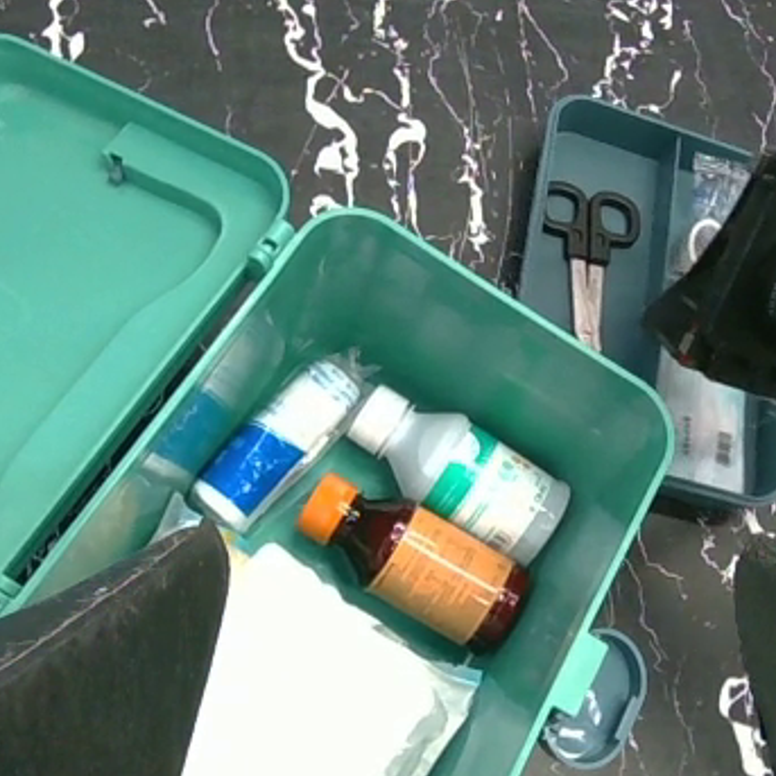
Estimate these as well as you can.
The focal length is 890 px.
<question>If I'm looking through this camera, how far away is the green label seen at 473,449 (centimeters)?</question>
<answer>38.6 cm</answer>
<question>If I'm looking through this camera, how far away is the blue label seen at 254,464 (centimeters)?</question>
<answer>36.9 cm</answer>
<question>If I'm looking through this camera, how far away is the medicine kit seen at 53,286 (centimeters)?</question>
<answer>33.5 cm</answer>
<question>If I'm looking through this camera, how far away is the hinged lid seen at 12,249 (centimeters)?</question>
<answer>33.9 cm</answer>
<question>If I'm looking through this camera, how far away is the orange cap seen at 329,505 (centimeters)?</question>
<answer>37.0 cm</answer>
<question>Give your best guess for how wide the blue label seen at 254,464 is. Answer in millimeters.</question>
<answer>32 mm</answer>
